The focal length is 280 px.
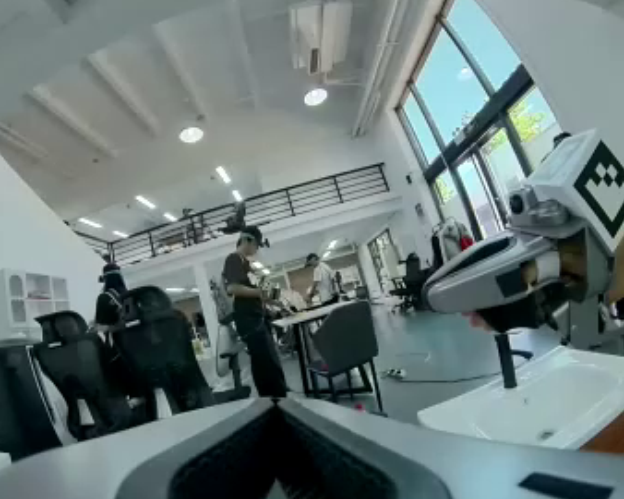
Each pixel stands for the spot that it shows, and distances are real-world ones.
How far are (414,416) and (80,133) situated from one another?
25.246ft

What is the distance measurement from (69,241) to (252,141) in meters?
4.633

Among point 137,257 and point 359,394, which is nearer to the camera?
point 359,394

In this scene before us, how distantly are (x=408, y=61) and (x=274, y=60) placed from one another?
2634 millimetres

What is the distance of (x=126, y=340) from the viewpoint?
3.902 ft

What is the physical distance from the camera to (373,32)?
4.470 metres

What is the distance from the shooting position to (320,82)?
5890mm

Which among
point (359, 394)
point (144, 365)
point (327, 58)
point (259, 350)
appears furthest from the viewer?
point (327, 58)

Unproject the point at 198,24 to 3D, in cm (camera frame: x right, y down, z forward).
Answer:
(-188.4, -399.7, 391.0)

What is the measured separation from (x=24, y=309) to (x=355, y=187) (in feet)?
21.976

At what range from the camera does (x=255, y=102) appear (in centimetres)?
606.3

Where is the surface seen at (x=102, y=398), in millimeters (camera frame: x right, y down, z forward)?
(-1163, 842, 1190)

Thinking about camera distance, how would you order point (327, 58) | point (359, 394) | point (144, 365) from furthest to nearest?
point (327, 58) > point (359, 394) > point (144, 365)

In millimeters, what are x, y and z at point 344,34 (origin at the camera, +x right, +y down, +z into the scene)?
(664, -3893, 4384)

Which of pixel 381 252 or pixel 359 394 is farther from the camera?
pixel 381 252

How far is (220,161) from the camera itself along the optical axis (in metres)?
6.393

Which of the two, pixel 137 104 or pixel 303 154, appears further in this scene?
pixel 303 154

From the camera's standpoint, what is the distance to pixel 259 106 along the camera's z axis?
6.239 m

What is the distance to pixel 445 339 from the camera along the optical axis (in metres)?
2.940

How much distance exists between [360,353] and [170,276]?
5895mm

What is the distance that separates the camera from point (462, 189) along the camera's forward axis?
4.874m

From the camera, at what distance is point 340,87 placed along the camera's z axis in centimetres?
615.0

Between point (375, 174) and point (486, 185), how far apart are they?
311.9 centimetres
